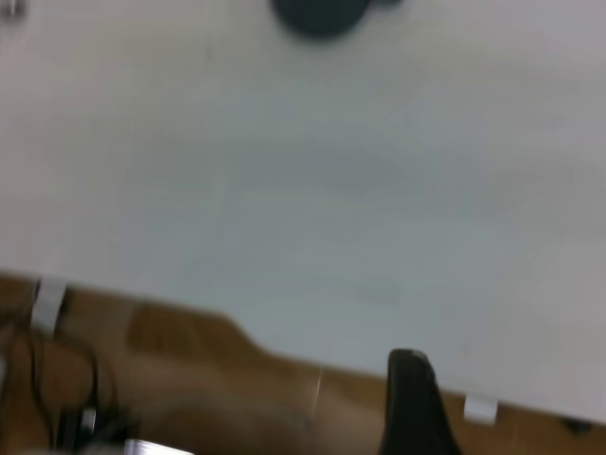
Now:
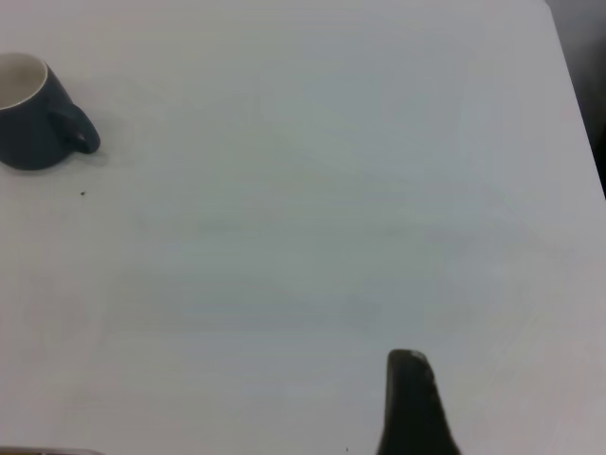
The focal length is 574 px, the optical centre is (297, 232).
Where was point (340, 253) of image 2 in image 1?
[479, 141]
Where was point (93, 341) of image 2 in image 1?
[213, 211]
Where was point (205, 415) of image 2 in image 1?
[319, 297]
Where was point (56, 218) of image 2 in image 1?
[178, 77]
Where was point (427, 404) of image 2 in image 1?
on the gripper
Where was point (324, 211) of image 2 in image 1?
[466, 89]
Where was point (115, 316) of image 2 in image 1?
[234, 187]
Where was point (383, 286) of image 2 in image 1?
[524, 183]
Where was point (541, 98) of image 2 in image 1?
out of view
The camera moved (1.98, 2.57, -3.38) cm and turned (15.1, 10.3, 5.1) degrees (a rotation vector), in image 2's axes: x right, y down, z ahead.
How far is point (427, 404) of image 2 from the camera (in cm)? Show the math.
Match in image 1: it moves with the camera, so can't triangulate
Depth by eye ≈ 10.2 cm
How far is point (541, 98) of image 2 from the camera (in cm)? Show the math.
Match in image 1: out of view, so can't triangulate
Depth by eye ≈ 63.1 cm
